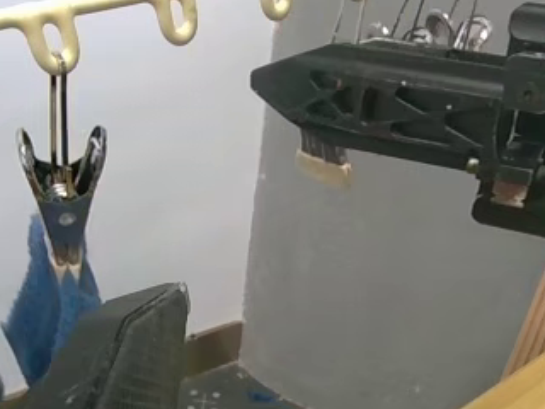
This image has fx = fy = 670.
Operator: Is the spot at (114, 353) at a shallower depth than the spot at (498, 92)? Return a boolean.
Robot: True
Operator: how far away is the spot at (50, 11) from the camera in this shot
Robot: 0.164 meters.
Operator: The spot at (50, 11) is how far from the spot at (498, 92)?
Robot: 0.107 meters.
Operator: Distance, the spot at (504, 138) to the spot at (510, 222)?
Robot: 0.026 meters.
